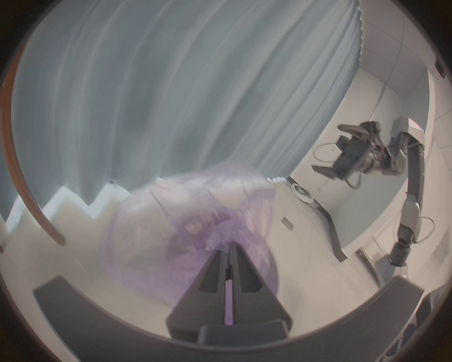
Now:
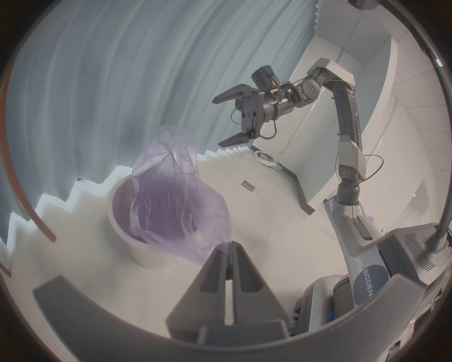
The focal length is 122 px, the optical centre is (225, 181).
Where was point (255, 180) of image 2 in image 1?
[293, 217]
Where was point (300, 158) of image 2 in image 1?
[336, 197]
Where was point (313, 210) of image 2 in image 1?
[345, 257]
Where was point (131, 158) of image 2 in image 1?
[176, 174]
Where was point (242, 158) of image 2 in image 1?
[277, 189]
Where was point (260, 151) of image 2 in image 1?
[297, 184]
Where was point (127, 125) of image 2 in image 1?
[182, 137]
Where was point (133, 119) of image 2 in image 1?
[191, 133]
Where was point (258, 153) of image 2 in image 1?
[296, 186]
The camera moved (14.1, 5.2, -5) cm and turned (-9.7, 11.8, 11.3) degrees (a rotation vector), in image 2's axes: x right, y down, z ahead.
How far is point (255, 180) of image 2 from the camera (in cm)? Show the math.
In image 1: (293, 217)
Lens distortion: too large to triangulate
Depth by eye ≈ 120.8 cm
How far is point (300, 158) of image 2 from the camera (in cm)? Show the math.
In image 1: (336, 197)
Lens distortion: too large to triangulate
Depth by eye ≈ 198.8 cm
